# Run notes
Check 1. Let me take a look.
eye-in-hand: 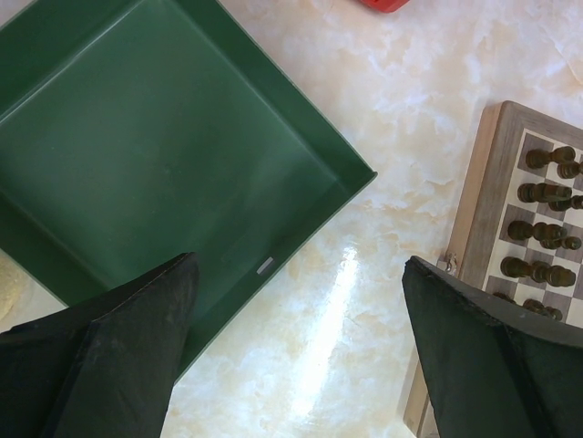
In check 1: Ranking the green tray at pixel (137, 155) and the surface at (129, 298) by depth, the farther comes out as the green tray at pixel (137, 155).
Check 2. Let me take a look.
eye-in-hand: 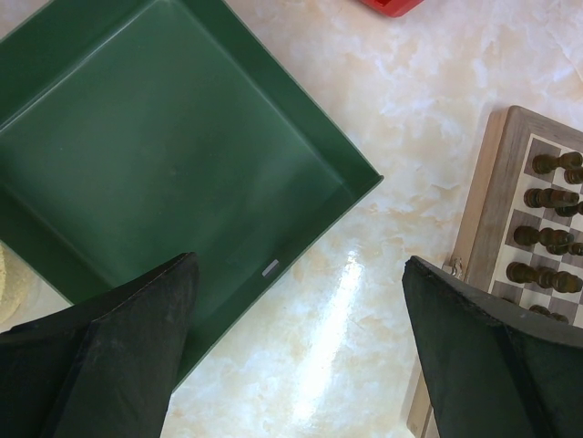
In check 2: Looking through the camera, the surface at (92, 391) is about 0.076 meters away.
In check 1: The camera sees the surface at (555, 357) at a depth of 0.060 meters.
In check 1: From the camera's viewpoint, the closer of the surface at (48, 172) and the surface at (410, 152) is the surface at (48, 172).
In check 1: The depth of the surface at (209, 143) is 0.262 meters.
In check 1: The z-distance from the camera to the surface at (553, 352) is 0.060 meters.
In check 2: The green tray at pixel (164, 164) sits 0.256 meters from the camera.
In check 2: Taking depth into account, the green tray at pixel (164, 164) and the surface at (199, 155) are 0.025 meters apart.
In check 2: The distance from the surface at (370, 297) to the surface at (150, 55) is 0.249 meters.
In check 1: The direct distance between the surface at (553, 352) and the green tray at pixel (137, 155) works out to 0.256 meters.
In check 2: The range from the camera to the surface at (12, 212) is 0.221 meters.
